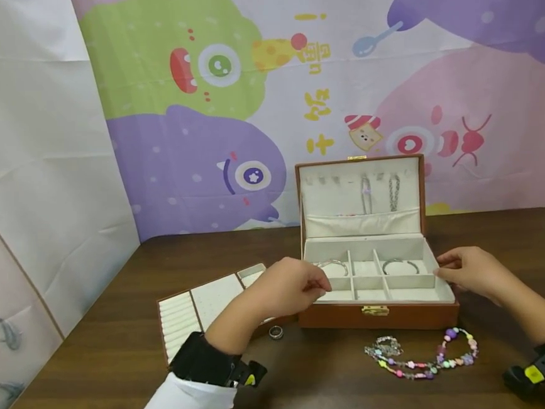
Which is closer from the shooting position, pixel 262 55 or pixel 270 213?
pixel 262 55

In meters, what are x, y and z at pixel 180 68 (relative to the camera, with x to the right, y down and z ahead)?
(-0.174, -0.286, 0.598)

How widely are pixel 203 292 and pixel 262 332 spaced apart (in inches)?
5.66

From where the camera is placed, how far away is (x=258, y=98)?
62.2cm

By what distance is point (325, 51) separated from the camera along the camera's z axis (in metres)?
0.572

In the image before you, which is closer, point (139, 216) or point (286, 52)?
point (286, 52)

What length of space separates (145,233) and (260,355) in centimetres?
47.5

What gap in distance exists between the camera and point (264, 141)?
26.45 inches

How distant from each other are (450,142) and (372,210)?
8.70 inches

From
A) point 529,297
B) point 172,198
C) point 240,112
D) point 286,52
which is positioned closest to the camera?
point 529,297

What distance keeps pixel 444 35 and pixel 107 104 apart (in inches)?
25.29

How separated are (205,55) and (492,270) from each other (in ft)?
1.972

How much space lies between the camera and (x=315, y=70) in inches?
23.26

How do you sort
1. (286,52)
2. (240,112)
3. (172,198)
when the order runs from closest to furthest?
(286,52)
(240,112)
(172,198)

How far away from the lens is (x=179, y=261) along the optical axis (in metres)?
0.743

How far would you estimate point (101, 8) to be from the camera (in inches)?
21.72

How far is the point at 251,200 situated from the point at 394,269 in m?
0.359

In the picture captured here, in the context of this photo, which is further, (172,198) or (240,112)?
(172,198)

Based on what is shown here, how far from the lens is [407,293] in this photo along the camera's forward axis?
1.738 feet

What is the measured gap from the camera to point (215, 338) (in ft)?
1.183

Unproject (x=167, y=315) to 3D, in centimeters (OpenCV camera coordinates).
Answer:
(-17.9, 21.0, 54.9)

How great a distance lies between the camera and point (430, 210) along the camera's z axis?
741mm

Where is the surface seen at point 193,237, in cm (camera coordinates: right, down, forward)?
(-20.1, 9.2, 81.4)
